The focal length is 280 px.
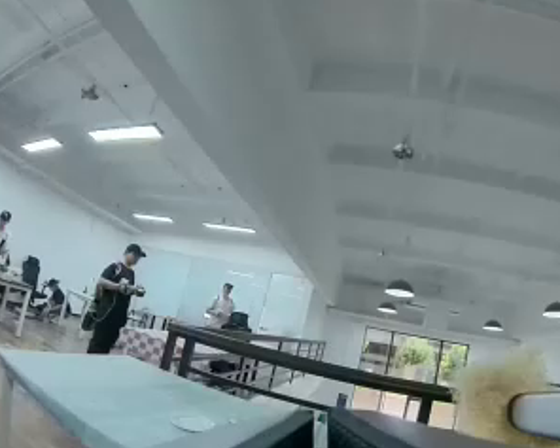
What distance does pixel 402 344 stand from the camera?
5518mm

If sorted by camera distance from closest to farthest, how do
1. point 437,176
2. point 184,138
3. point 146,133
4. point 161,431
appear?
point 161,431
point 146,133
point 437,176
point 184,138

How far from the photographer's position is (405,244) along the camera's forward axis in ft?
18.216

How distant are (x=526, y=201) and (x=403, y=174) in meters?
1.930

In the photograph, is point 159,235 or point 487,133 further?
point 159,235

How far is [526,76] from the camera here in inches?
76.85

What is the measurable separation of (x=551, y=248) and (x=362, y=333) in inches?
167.11

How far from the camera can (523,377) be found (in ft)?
0.408

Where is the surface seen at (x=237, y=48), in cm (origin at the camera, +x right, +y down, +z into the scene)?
(-29.6, -115.7, 178.3)

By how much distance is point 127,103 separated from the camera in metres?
3.782

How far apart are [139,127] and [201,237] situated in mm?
3618

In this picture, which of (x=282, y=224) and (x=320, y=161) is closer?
(x=282, y=224)

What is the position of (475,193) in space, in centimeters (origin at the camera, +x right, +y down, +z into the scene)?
(285.8, -54.4, 365.1)

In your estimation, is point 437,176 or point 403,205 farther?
point 403,205

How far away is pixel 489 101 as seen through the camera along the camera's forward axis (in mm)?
2346

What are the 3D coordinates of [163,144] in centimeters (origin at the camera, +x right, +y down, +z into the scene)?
(-187.2, -130.4, 453.7)

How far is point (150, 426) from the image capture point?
711 millimetres

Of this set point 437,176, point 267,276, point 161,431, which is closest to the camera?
point 161,431

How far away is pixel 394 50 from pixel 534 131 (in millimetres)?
1806

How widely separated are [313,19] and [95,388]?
2.966m

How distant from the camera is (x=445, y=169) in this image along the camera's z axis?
11.519 ft

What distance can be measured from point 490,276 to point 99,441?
703.5 cm

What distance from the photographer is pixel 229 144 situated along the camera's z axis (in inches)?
75.39
